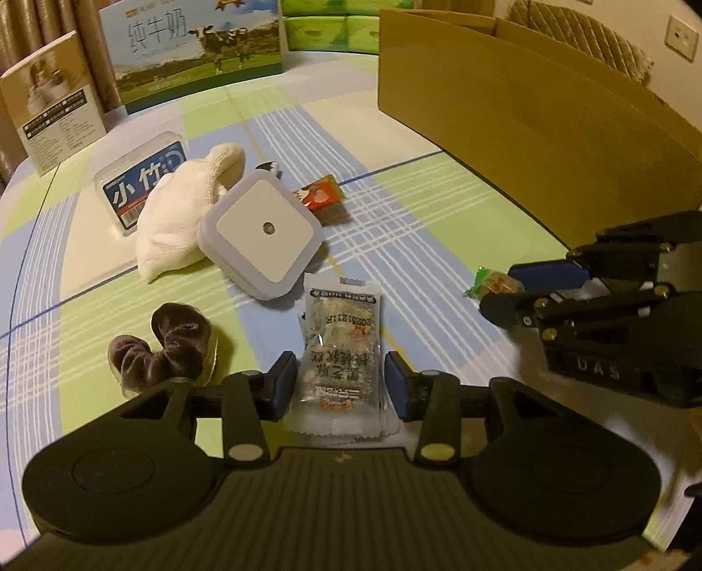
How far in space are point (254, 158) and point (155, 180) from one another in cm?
10.3

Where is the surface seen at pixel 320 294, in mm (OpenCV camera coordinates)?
(-11, 7, 166)

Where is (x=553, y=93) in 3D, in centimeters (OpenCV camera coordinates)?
(14.6, -13.0, 16.6)

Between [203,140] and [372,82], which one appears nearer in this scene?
[203,140]

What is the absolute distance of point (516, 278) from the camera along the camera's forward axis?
190mm

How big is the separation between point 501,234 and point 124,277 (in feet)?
0.967

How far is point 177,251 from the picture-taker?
200 mm

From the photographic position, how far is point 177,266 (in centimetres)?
20.9

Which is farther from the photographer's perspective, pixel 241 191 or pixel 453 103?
pixel 453 103

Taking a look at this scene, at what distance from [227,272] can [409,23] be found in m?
0.280

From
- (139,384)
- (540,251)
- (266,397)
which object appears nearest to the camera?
(266,397)

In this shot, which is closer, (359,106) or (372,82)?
(359,106)

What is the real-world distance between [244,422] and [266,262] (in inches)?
4.68

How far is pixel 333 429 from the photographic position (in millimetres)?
137

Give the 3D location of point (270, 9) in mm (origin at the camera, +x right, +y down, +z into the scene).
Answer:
(-109, -407, 362)

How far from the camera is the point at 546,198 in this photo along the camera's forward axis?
22.2 cm

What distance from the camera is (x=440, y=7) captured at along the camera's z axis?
1.954ft

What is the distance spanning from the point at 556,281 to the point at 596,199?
83mm

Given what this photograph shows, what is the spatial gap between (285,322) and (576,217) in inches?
8.88

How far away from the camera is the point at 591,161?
168 millimetres

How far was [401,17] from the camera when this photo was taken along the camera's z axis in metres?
0.242

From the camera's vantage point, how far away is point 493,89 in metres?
0.210

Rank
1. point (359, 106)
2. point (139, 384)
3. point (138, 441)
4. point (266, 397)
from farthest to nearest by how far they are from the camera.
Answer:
point (359, 106)
point (139, 384)
point (266, 397)
point (138, 441)
